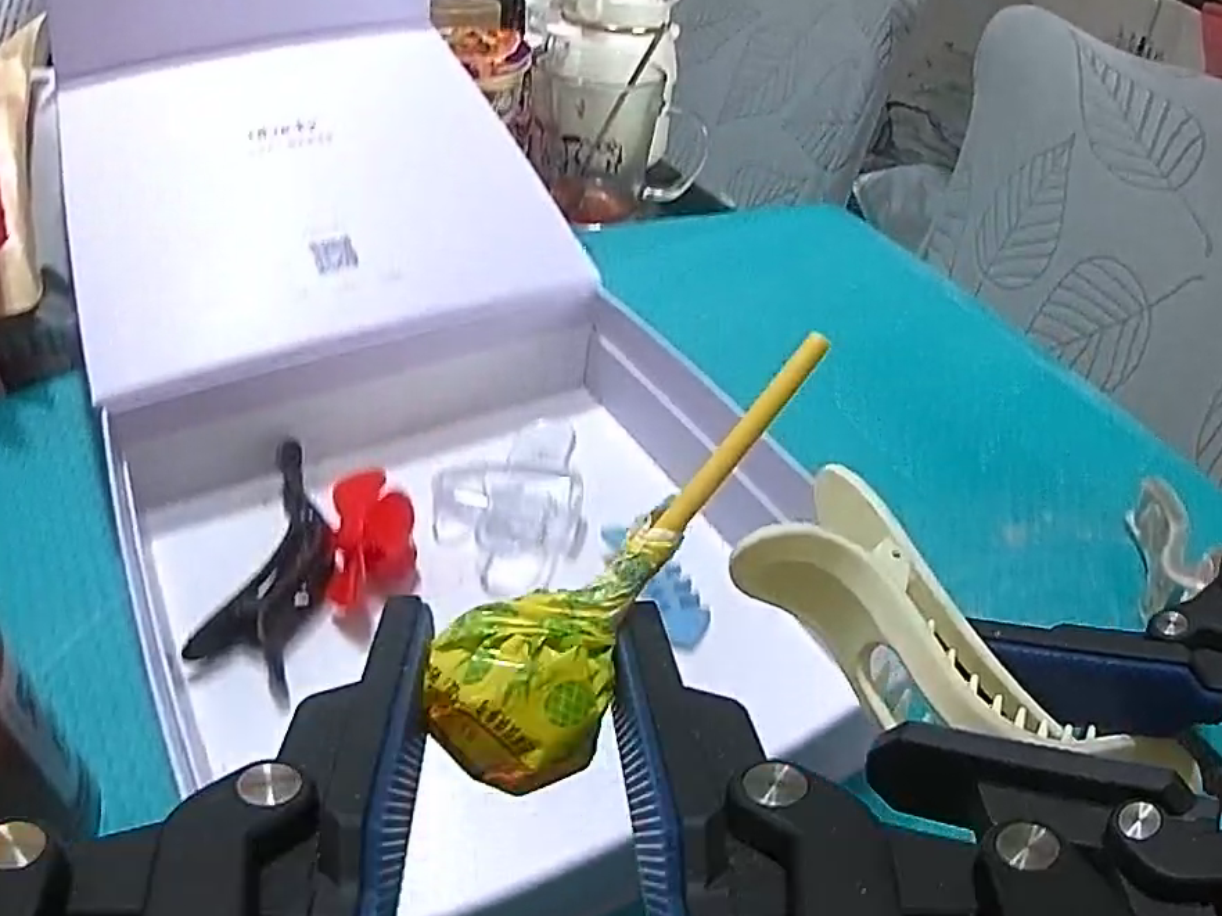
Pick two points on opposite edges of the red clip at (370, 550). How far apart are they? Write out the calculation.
Real span ≈ 5.3 cm
Opposite edges: (370, 469), (370, 614)
Apparent span = 614 - 469 = 145 px
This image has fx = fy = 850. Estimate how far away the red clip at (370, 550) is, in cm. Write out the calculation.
Depth = focal length * real span / apparent span = 850 * 5.3 / 145 = 31.1 cm
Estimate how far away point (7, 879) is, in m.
0.059
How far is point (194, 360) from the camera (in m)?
0.310
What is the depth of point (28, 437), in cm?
34.6
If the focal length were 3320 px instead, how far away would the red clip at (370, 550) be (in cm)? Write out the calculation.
Depth = focal length * real span / apparent span = 3320 * 5.3 / 145 = 121.4 cm
